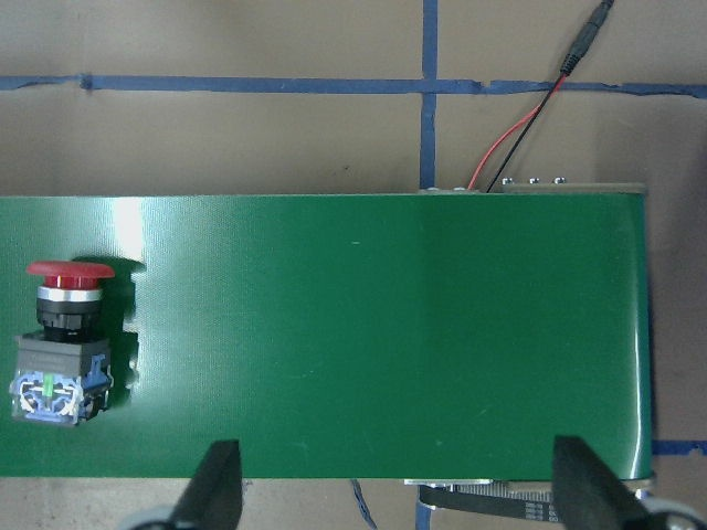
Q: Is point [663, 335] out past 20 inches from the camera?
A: no
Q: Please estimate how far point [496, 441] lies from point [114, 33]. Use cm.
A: roughly 36.1 centimetres
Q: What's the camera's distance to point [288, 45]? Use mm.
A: roughly 354 millimetres
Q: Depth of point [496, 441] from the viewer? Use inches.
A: roughly 10.6 inches
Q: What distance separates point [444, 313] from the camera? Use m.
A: roughly 0.273 metres
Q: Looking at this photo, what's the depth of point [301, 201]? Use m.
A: roughly 0.275 metres
